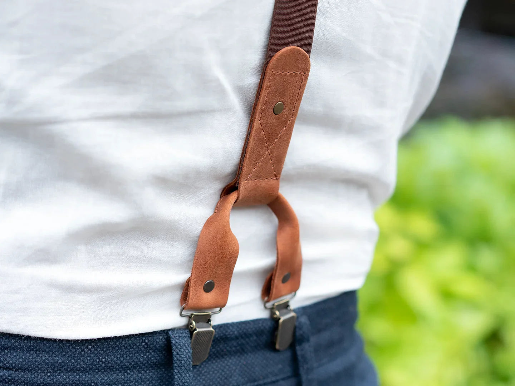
need width of the leather strap end loop at pixel (212, 260) -> 2.4 cm
Estimate the actual length of the leather strap end loop at pixel (212, 260). -> 7.3 cm
Estimate depth: the metal suspender clip at pixel (200, 333). -> 49.0 cm
